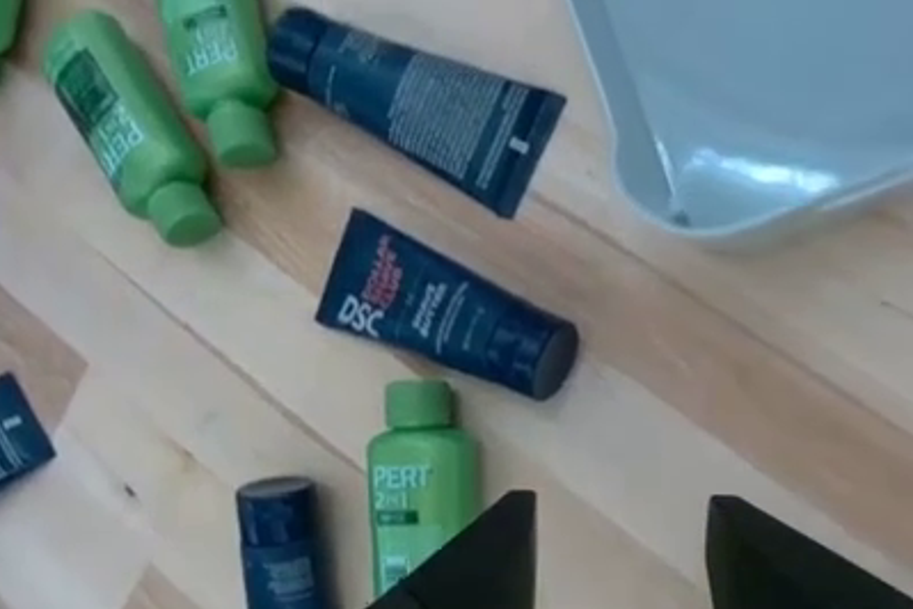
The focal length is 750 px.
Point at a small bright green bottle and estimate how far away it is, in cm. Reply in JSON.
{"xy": [218, 97], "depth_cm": 27.6}
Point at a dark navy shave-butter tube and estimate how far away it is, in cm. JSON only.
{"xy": [467, 120], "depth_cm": 25.9}
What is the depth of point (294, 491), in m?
0.272
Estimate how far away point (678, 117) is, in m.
0.247
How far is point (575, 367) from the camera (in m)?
0.262
